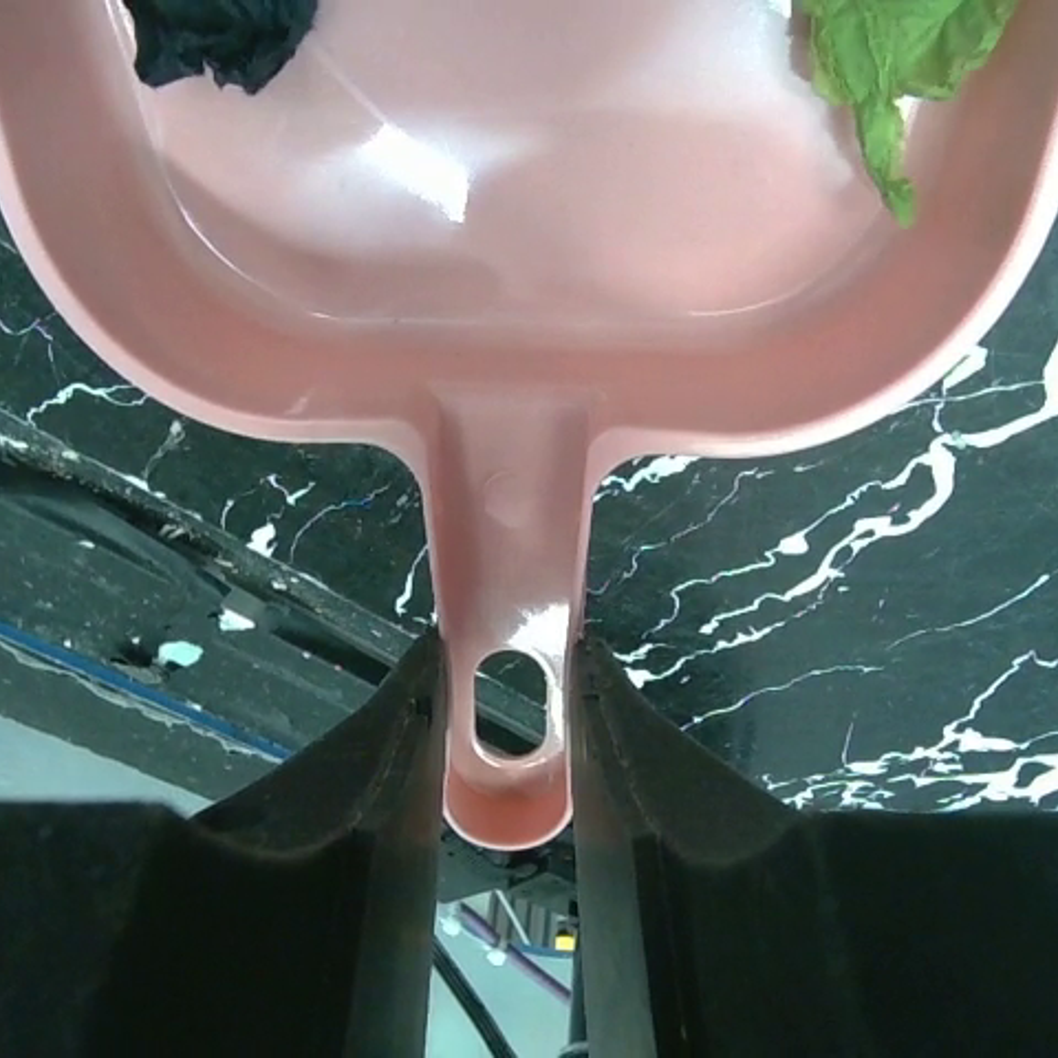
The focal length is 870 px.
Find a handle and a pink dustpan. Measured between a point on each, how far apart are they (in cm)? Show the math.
Handle: at (508, 490), depth ≈ 13.9 cm
Pink dustpan: at (532, 243), depth ≈ 14.3 cm
Difference in the image plane ≈ 4.1 cm
Depth difference = 14.3 - 13.9 = 0.4 cm
Total distance = √(difference in the image plane² + depth difference²) = √(4.1² + 0.4²) = 4.1 cm
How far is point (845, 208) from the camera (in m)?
0.135
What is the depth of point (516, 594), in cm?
14.8
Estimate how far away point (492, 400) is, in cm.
13.2
